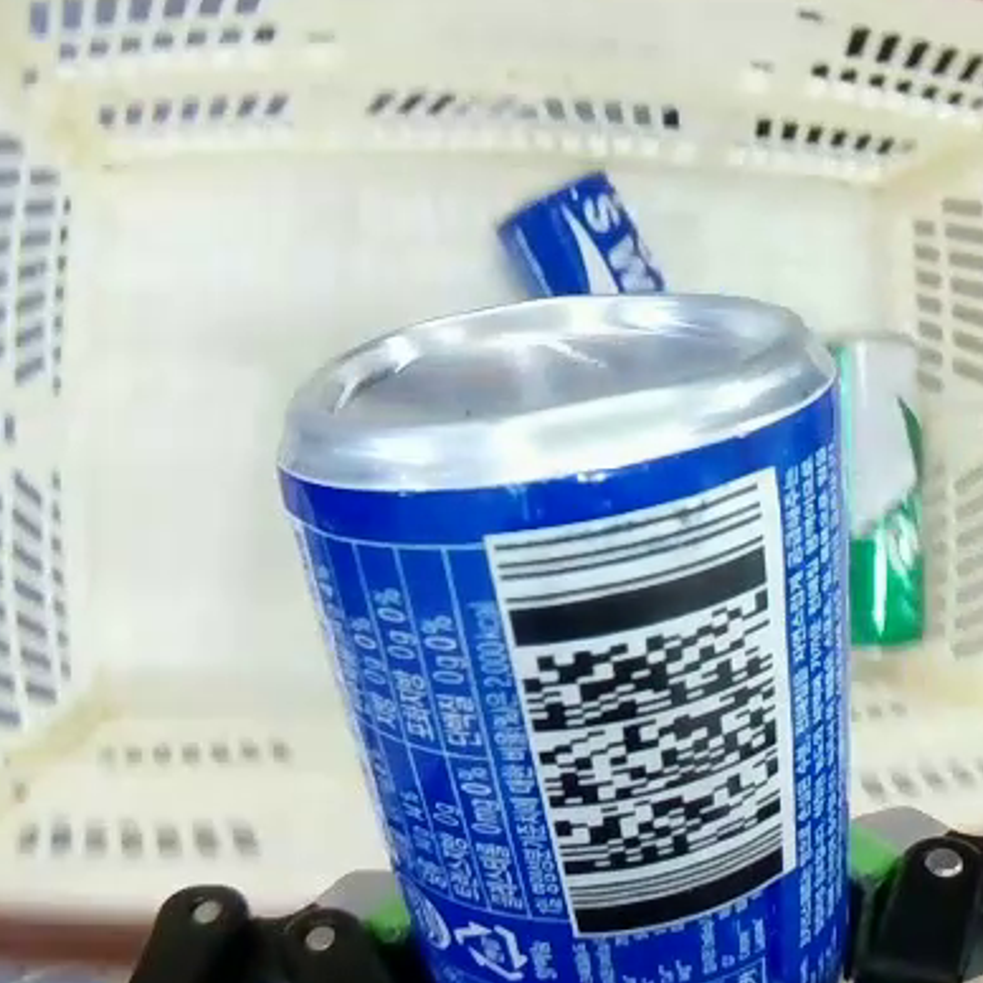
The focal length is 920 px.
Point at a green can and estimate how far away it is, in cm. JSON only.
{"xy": [885, 452], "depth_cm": 36.6}
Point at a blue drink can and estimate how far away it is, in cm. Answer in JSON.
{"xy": [563, 505], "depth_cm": 7.5}
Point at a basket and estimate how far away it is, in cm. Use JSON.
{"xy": [140, 168], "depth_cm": 34.2}
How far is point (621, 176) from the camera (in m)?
0.387
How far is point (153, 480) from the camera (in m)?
0.355
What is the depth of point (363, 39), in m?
0.254
